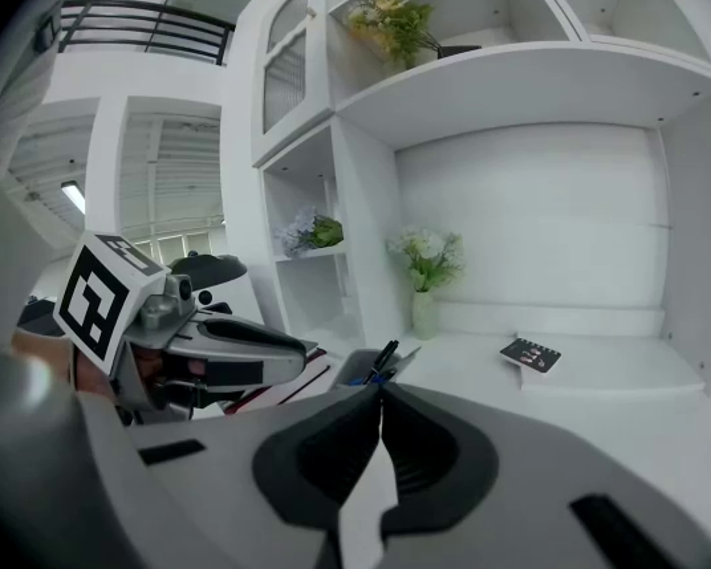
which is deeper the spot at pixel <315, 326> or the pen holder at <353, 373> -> the spot at pixel <315, 326>
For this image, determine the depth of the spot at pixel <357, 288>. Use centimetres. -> 37.0 centimetres
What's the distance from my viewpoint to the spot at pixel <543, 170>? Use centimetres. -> 29.1 centimetres
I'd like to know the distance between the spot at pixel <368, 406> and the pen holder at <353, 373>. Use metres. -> 0.235 metres
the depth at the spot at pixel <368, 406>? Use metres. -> 0.091 metres
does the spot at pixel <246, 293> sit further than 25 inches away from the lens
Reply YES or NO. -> YES
